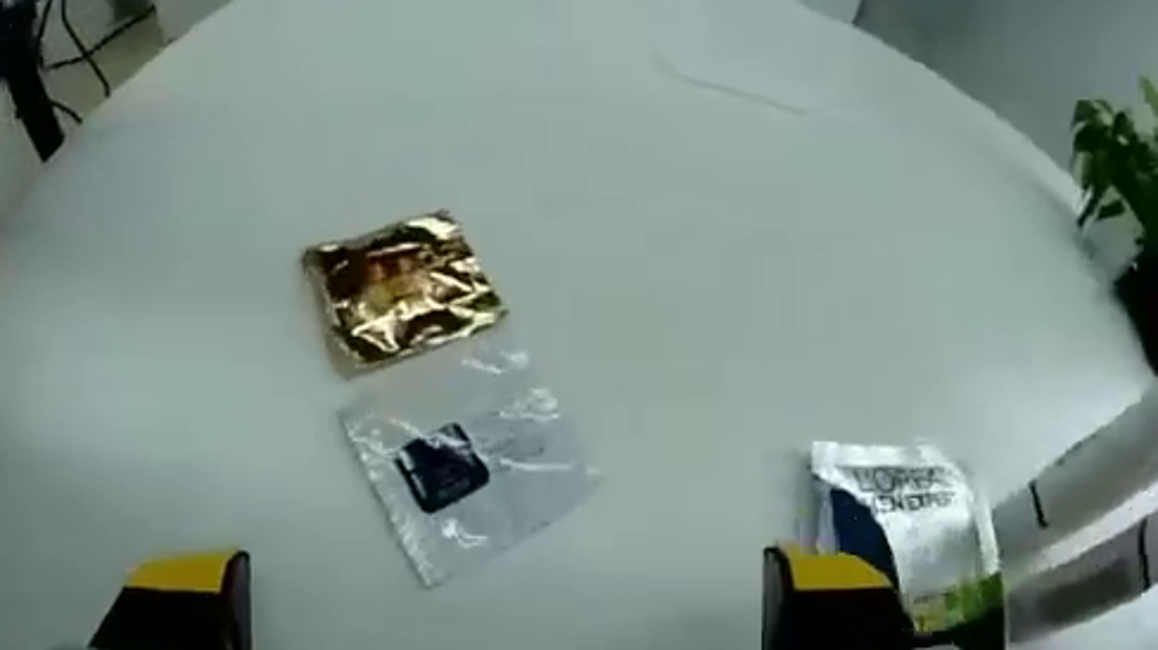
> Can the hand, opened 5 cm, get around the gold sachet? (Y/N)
N
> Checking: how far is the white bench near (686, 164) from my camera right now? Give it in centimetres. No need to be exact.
It's roughly 26 cm from the lens.
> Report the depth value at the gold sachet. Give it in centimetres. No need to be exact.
I'd say 19 cm.
